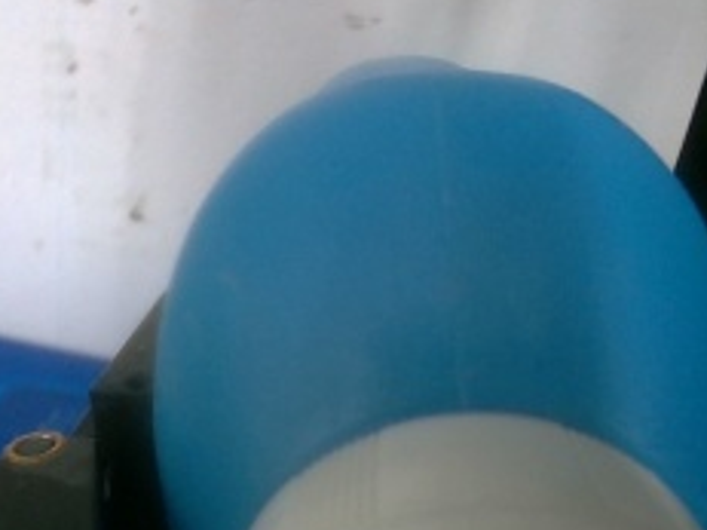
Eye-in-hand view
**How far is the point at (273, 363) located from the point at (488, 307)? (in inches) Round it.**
1

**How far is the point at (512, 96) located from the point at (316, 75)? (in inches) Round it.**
10

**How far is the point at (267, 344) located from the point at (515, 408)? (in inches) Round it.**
1

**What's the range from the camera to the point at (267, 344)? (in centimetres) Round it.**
7

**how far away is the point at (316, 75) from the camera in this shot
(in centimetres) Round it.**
32

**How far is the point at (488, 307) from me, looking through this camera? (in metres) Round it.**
0.07

